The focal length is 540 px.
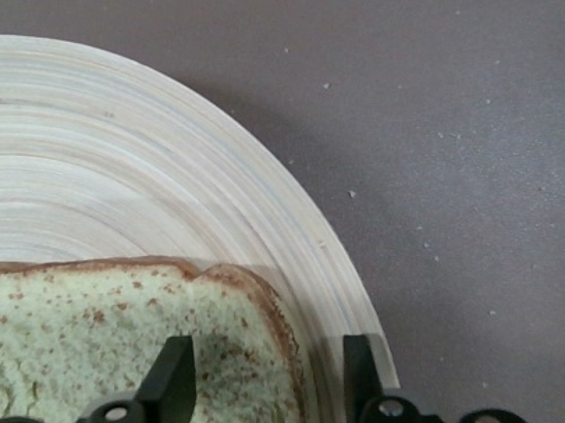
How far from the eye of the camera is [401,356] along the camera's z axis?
0.659ft

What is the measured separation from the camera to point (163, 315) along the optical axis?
0.565ft

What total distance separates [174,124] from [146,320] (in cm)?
6.4

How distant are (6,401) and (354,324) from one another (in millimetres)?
118

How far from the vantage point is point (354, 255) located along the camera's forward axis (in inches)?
8.14

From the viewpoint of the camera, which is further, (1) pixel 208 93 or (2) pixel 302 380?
(1) pixel 208 93

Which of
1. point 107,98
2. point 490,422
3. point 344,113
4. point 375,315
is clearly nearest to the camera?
point 490,422

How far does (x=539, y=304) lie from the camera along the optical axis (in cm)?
19.4

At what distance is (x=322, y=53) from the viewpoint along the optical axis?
21.5 cm

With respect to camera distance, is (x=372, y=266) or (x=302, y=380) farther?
(x=372, y=266)

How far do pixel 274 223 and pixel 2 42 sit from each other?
0.117m

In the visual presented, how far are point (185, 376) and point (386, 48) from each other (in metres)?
0.142

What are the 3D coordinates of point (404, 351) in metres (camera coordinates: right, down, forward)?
(0.045, 0.051, 0.201)

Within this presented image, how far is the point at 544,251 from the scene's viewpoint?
19.5 cm

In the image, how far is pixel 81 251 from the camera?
8.13 inches

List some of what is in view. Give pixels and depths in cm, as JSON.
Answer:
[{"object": "bread", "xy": [64, 331], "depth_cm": 18.2}, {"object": "plate", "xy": [64, 153], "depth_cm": 19.9}]

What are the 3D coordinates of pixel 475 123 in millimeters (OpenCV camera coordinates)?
(74, -34, 203)

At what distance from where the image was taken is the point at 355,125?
8.28 inches
